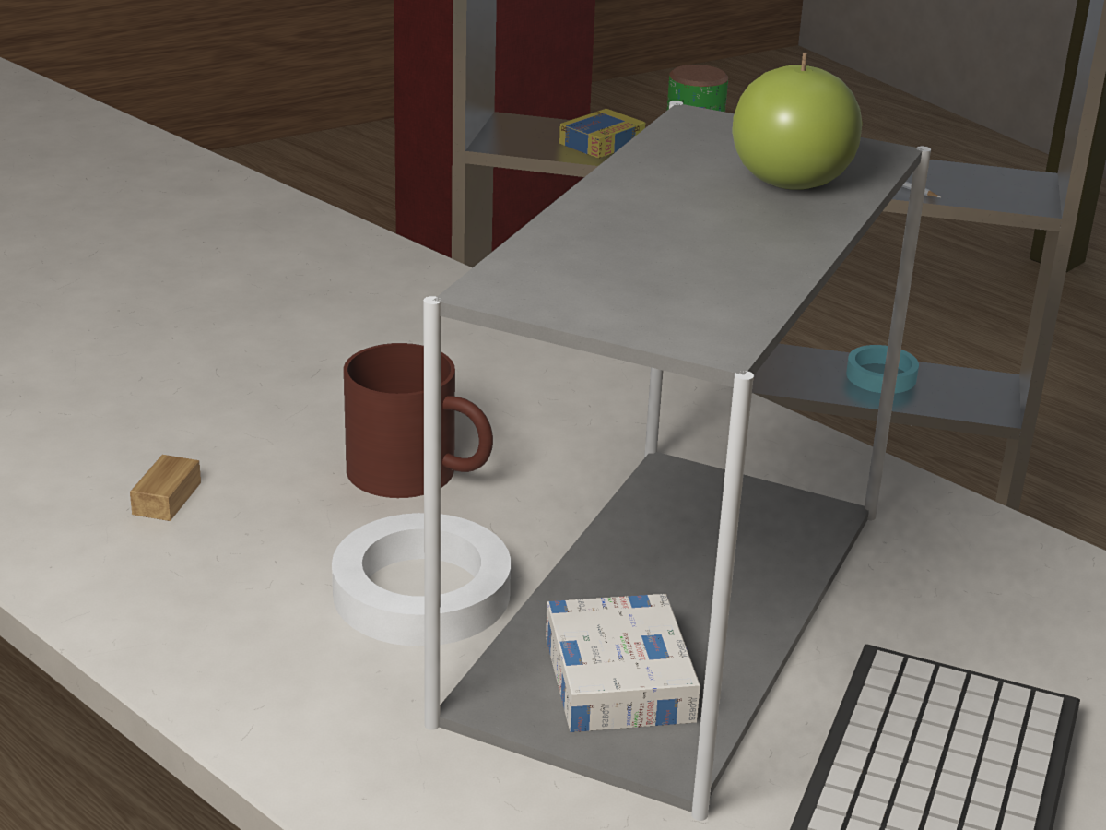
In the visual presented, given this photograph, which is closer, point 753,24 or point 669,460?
point 669,460

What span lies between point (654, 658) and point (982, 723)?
19.2cm

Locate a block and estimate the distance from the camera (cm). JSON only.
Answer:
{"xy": [165, 487], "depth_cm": 118.4}

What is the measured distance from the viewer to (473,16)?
217.0 cm

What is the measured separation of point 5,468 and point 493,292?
512mm

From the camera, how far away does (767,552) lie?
1162mm

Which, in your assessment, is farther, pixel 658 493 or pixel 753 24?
pixel 753 24

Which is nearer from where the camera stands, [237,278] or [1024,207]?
[237,278]

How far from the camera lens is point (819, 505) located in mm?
1215

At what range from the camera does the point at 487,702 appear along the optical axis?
3.333 ft

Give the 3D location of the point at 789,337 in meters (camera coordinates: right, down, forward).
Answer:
(0.425, -0.138, 3.132)

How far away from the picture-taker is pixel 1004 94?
13.313ft

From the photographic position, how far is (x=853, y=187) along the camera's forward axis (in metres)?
1.024

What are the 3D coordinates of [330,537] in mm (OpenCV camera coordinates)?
(-150, 82, 1174)

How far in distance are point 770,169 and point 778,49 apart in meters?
3.730

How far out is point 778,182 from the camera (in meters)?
1.000

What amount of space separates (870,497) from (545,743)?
34.0 cm

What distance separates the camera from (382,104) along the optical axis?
158.09 inches
